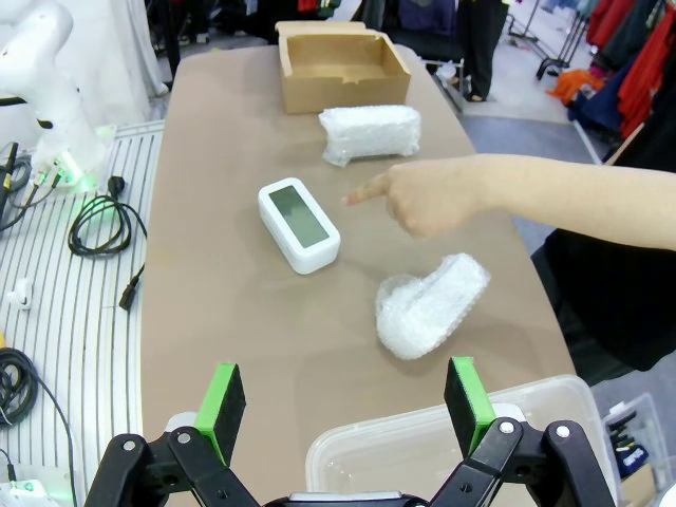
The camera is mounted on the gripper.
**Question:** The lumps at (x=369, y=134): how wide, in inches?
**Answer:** about 3.4 in

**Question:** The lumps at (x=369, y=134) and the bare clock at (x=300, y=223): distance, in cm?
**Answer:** about 20.9 cm

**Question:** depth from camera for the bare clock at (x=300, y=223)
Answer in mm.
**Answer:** about 518 mm

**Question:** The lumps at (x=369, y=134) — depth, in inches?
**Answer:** about 24.1 in

